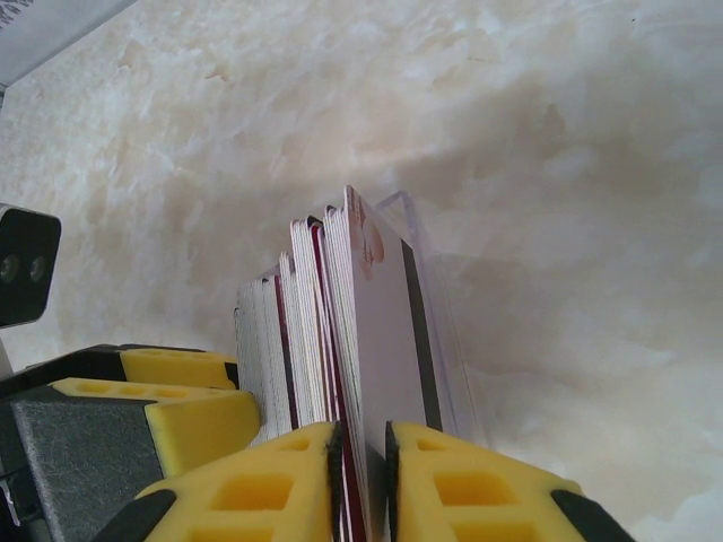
Operator: the depth at the point at x=595, y=217 (meters)? Round it. Leave out the unit.
Robot: 0.16
Operator: the depth at the point at x=59, y=335 (meters)? Round it. Leave out the unit.
Robot: 0.40
Operator: the depth at the point at x=406, y=438 (meters)? Round it. Leave out the unit.
Robot: 0.08
Operator: the depth at the point at x=616, y=297 (meters)? Round it. Leave out the unit.
Robot: 0.15
Operator: the depth at the point at x=362, y=248 (meters)? Round it. Leave out the unit.
Robot: 0.12
Operator: the depth at the point at x=181, y=200 (meters)? Round it. Leave out the unit.
Robot: 0.32
